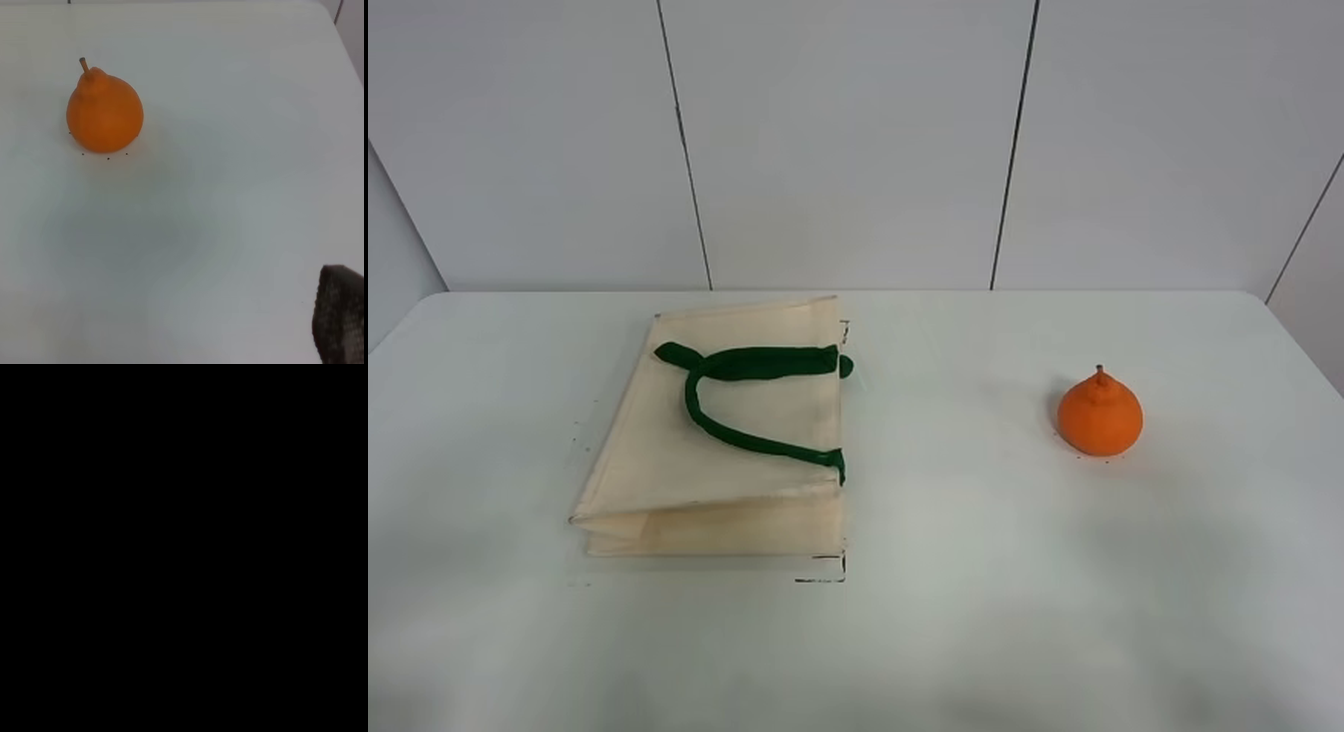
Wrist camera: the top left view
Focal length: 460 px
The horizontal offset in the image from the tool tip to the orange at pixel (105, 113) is 12 millimeters to the left.
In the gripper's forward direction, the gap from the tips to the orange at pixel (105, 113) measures 333 millimeters.
